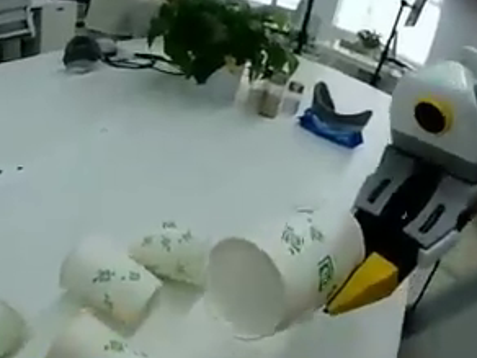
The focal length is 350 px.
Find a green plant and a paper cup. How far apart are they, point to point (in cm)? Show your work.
Green plant: at (209, 30), depth ~ 67.7 cm
Paper cup: at (275, 275), depth ~ 15.1 cm
Difference across the image ~ 43.7 cm
Depth difference = 67.7 - 15.1 = 52.6 cm
Distance = sqrt(difference across the image**2 + depth difference**2) = sqrt(43.7**2 + 52.6**2) = 68.4 cm
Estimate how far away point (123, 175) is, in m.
0.524
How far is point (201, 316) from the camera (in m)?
0.354
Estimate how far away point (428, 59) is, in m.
3.997
